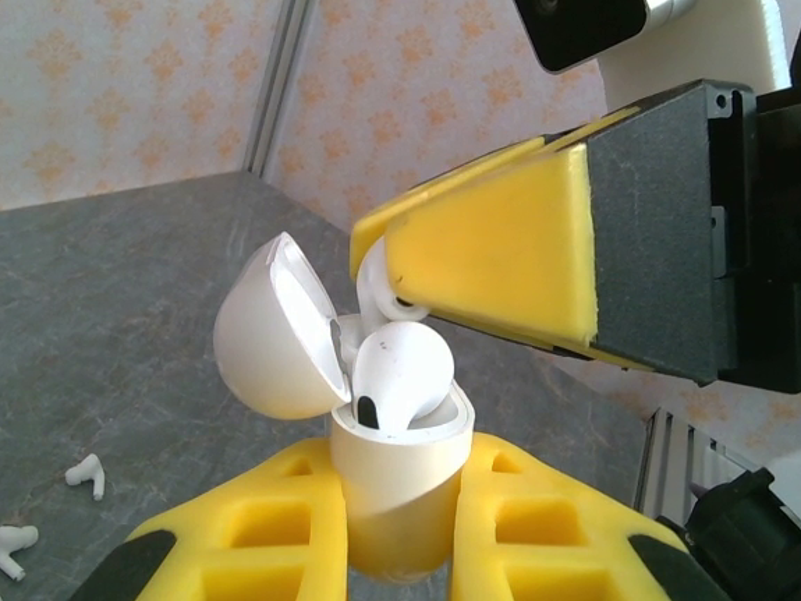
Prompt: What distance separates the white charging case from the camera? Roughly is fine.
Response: ~7 centimetres

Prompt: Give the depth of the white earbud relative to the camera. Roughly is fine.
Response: ~8 centimetres

